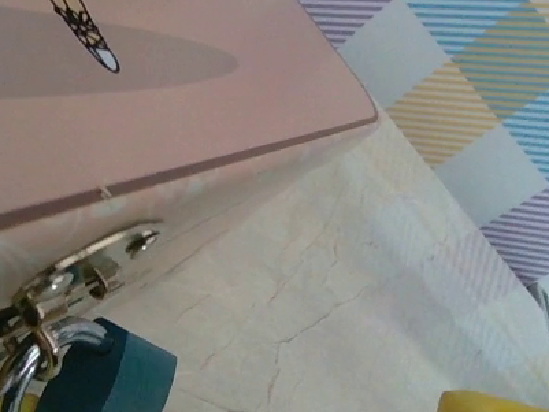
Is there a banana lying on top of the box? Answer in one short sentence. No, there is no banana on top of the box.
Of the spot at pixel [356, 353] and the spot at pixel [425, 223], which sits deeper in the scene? spot at pixel [425, 223]
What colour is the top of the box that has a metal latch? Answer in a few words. Dusty pink.
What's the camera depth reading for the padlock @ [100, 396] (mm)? 79
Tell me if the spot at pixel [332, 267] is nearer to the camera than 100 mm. no
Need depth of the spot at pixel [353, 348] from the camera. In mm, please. 248
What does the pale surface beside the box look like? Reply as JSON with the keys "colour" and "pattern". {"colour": "cream", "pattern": "marble-like veins"}
